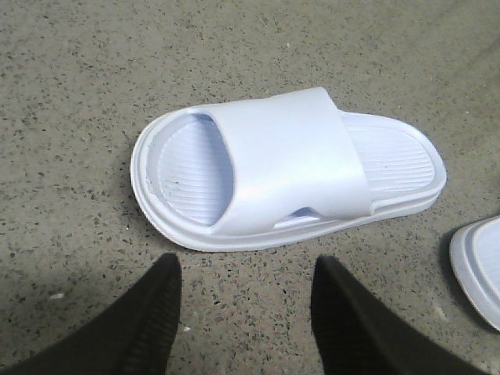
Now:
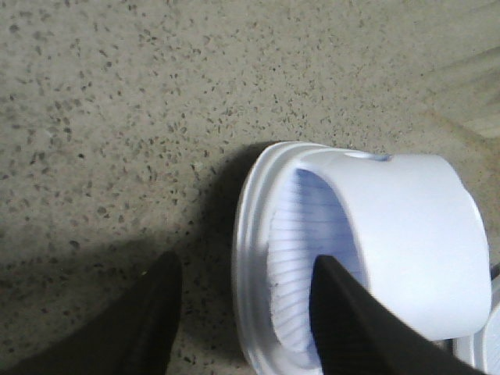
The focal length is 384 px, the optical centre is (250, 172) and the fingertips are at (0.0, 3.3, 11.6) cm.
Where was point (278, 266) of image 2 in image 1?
[179, 174]
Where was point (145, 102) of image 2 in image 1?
[85, 100]
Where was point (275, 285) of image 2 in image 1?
[174, 182]
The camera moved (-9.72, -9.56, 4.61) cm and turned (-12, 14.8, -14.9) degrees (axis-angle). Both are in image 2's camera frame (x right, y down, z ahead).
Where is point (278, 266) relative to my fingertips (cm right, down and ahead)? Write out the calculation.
Match in image 1: (179, 174)
Lens distortion: small
With the camera's turn undone = (179, 174) rotated by (12, -14.8, 14.9) degrees = (79, 55)
Disparity in y = 55 - 266 = -211 px
Pixels from centre = 55 - 172 = -117 px
Depth = (focal length * move down - pixels from centre * move ahead) / disparity = (384 * (-9.56) - (-117) * 4.61) / (-211) = (-3671.04 - (-539.37)) / (-211) = -3131.67 / (-211) = 14.8 cm
Right of the camera = (x - centre x) * depth / focal length = (278 - 250) * 14.8 / 384 = 1.1 cm
Down from the camera = (y - centre y) * depth / focal length = (266 - 172) * 14.8 / 384 = 3.6 cm
Offset = (right, down, depth) - fingertips = (1.1, 3.6, 14.8) - (0.0, 3.3, 11.6) = (1.1, 0.3, 3.2) cm
Is that point where the fingertips would close? no
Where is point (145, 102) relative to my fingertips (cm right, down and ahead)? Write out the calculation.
Match in image 1: (85, 100)
Lens distortion: small
With the camera's turn undone = (85, 100) rotated by (12, -14.8, 14.9) degrees = (-27, -75)
Disparity in y = -75 - 102 = -177 px
Pixels from centre = -75 - 172 = -247 px
Depth = (focal length * move down - pixels from centre * move ahead) / disparity = (384 * (-9.56) - (-247) * 4.61) / (-177) = (-3671.04 - (-1138.67)) / (-177) = -2532.37 / (-177) = 14.3 cm
Right of the camera = (x - centre x) * depth / focal length = (145 - 250) * 14.3 / 384 = -3.9 cm
Down from the camera = (y - centre y) * depth / focal length = (102 - 172) * 14.3 / 384 = -2.6 cm
Offset = (right, down, depth) - fingertips = (-3.9, -2.6, 14.3) - (0.0, 3.3, 11.6) = (-3.9, -5.9, 2.7) cm
Is that point where the fingertips would close? no
